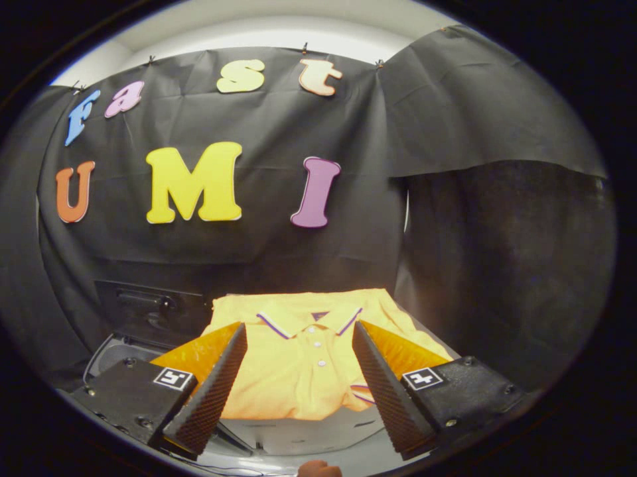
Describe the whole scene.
A fisheye view shows two dark, ridged gripper fingers with orange parts on either side of a yellow collared shirt lying on a pale surface. Behind it hangs black cloth decorated with large colourful letters. The outer edges of the image are dark.
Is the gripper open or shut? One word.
Open
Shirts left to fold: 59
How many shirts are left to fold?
59 shirts
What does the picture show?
A two-fingered gripper is held in front of a yellow collared shirt, with a black cloth backdrop and colourful letters behind it.
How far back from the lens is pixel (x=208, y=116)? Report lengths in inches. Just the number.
22.5
